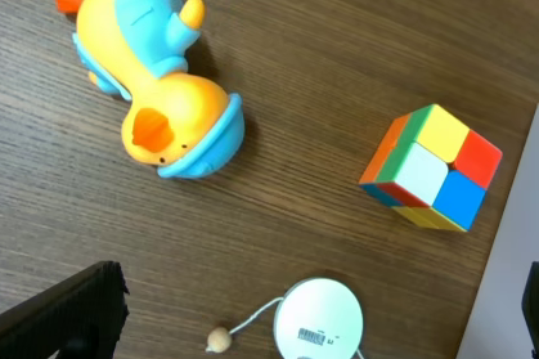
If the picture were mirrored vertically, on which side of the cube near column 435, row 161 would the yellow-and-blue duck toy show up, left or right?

left

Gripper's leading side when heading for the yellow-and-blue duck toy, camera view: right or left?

left

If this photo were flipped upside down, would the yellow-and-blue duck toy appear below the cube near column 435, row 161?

yes

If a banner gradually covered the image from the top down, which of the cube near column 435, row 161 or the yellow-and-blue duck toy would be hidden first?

the yellow-and-blue duck toy

